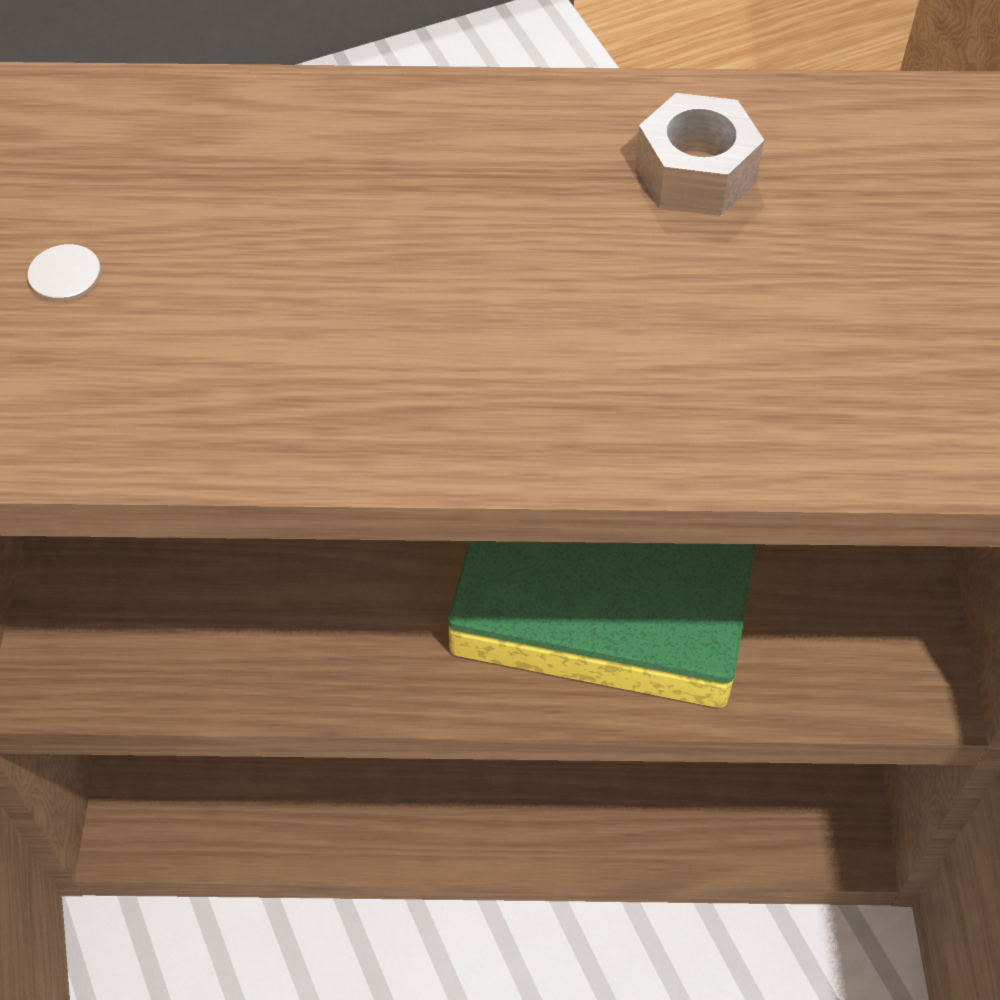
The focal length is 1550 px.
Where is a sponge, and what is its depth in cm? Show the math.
Pixel: (607, 613)
Edge pixels: (458, 582), (742, 626)
Size in the image = sqrt((742 - 458)**2 + (626 - 582)**2) = 287 px
Physical size ~ 9.6 cm
Depth = focal length * physical size / size in the image = 1550 * 9.6 / 287 = 51.8 cm
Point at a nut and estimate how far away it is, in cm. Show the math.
Pixel: (698, 134)
Edge pixels: (637, 146), (759, 161)
Size in the image = sqrt((759 - 637)**2 + (161 - 146)**2) = 123 px
Physical size ~ 3.6 cm
Depth = focal length * physical size / size in the image = 1550 * 3.6 / 123 = 45.4 cm
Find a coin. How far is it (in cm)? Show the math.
Pixel: (64, 272)
Edge pixels: (29, 282), (98, 263)
Size in the image = sqrt((98 - 29)**2 + (282 - 263)**2) = 72 px
Physical size ~ 2.0 cm
Depth = focal length * physical size / size in the image = 1550 * 2.0 / 72 = 43.1 cm
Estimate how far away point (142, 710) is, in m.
0.523
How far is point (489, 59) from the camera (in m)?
0.940
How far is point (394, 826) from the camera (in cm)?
64.6
